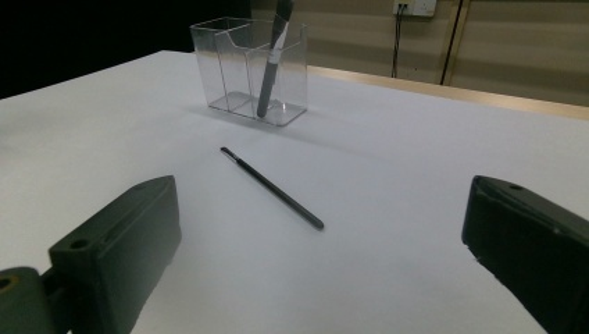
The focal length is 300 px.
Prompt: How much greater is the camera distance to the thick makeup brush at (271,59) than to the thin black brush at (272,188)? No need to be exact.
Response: 0.05 m

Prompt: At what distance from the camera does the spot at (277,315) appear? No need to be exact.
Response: 0.17 m

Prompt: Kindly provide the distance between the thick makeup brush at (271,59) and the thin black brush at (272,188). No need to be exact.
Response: 0.14 m

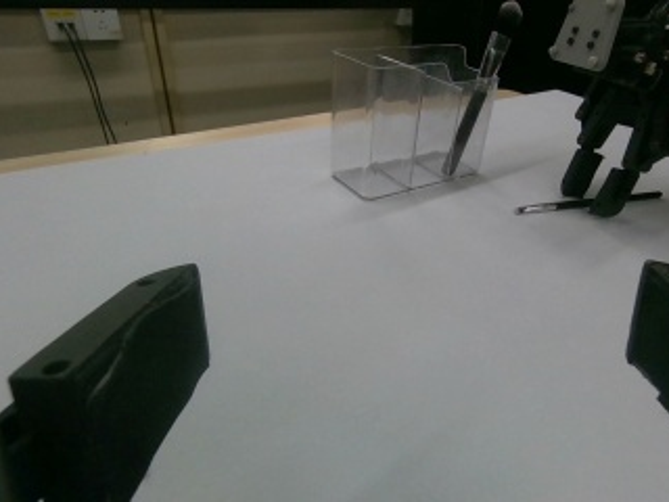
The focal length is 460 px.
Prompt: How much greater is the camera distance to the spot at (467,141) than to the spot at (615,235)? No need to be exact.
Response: 0.05 m

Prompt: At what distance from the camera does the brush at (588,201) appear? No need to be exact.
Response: 0.35 m

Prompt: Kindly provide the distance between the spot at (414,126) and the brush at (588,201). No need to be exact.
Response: 0.16 m

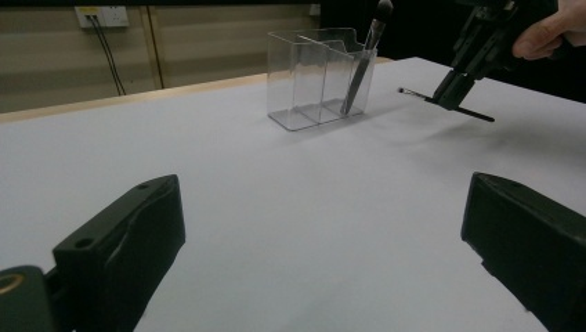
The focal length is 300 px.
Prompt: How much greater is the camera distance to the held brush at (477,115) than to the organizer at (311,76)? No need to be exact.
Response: 0.05 m

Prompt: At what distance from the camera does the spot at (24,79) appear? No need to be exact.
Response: 1.12 m

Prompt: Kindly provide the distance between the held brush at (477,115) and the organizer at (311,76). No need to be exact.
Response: 0.22 m

